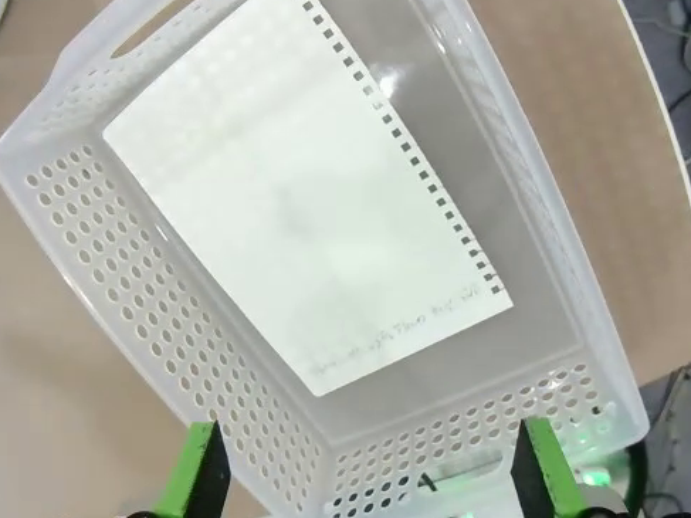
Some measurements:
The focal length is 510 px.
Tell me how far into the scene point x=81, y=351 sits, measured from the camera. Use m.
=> about 0.343 m
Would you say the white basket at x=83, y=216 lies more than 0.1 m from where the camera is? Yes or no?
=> yes
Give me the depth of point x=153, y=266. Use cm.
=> about 27.6 cm
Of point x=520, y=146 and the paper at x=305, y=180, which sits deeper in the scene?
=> the paper at x=305, y=180
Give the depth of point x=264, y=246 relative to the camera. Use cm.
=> about 28.7 cm
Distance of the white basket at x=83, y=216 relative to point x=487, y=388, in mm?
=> about 254 mm
